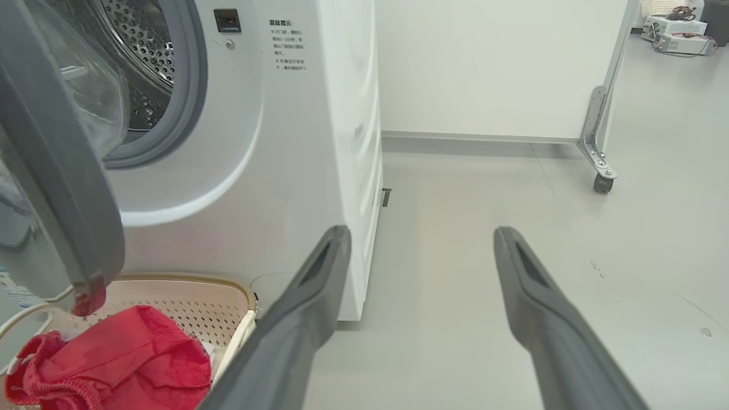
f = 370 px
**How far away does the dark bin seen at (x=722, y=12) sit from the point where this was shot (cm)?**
approximately 190cm

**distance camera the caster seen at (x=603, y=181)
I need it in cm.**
approximately 81cm

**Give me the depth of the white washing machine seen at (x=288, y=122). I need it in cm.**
approximately 36cm

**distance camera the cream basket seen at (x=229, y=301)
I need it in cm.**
approximately 50cm

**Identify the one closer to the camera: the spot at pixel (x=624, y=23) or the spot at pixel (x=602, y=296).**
the spot at pixel (x=602, y=296)

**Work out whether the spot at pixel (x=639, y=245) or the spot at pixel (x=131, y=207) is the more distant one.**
the spot at pixel (x=639, y=245)

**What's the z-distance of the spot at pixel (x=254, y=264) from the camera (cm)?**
approximately 49cm

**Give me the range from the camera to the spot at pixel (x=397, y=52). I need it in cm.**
approximately 86cm

